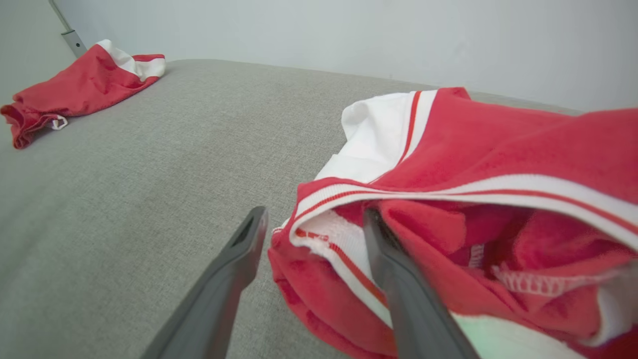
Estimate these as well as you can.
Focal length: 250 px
Prompt: In terms of distance to the camera, which is greater: the spot at <319, 16> or the spot at <110, 52>?
Response: the spot at <319, 16>

Prompt: Any idea how far the spot at <191, 300> is from the spot at <232, 119>? Roughly is fine.
Response: approx. 233 millimeters

Prompt: The spot at <311, 63> vs the spot at <567, 37>: is the first one farther from the camera?
Response: yes

Prompt: So how much further back is the spot at <92, 122> than the spot at <232, 119>, then? Roughly is fine.
Response: approx. 42 millimeters

Prompt: Give the depth of the spot at <191, 300> relative to the camera. Roughly is fine.
Response: approx. 63 millimeters

Prompt: How far off is the spot at <567, 37> from the spot at <110, 52>? Roughly is fine.
Response: approx. 708 millimeters

